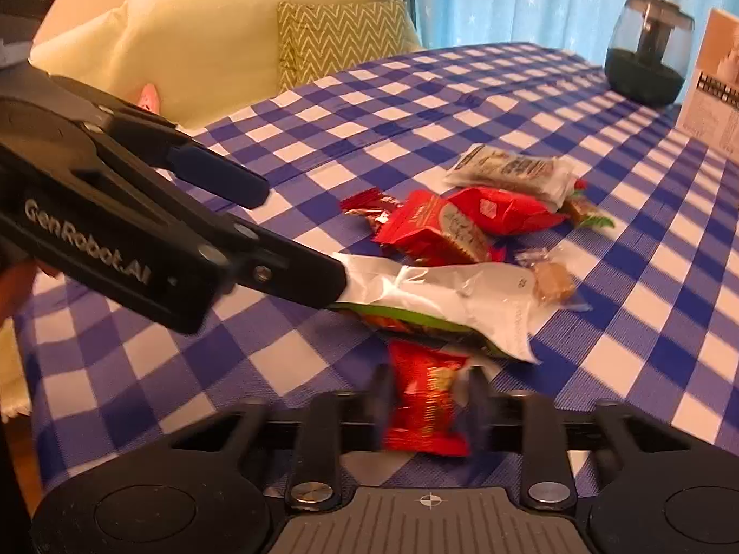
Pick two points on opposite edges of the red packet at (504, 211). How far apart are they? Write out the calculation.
Actual span ~ 2.7 cm
Opposite edges: (500, 235), (509, 191)
Span in pixels = sqrt((509 - 500)**2 + (235 - 191)**2) = 45 px
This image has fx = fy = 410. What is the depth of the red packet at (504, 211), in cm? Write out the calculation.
Depth = focal length * actual span / span in pixels = 410 * 2.7 / 45 = 24.6 cm
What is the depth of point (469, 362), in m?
0.183
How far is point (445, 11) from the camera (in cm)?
119.9
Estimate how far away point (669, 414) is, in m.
0.168
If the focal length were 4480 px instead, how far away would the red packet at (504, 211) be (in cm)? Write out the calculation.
Depth = focal length * actual span / span in pixels = 4480 * 2.7 / 45 = 268.8 cm
